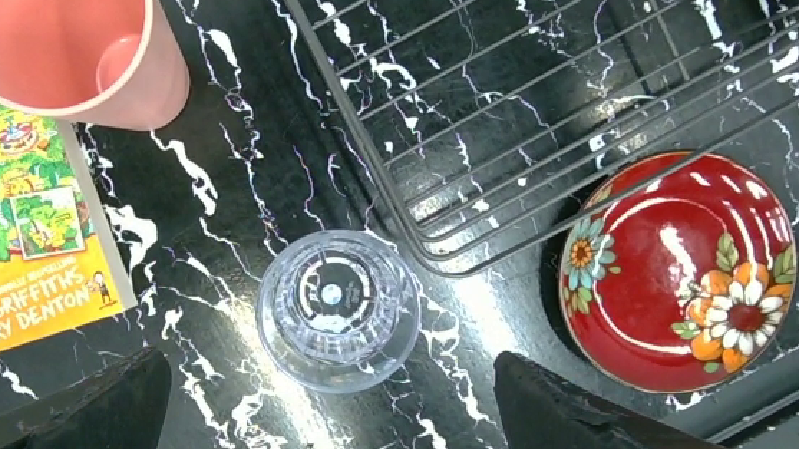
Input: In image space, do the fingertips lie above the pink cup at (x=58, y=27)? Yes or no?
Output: No.
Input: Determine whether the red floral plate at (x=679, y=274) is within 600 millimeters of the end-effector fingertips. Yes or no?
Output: Yes.
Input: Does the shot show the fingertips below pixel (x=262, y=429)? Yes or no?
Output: No.
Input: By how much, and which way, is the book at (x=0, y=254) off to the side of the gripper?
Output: Just about 207 millimeters left.
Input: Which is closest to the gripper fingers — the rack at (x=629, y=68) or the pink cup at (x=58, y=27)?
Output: The nearer one: the pink cup.
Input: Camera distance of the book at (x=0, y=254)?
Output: Its depth is about 337 millimeters.
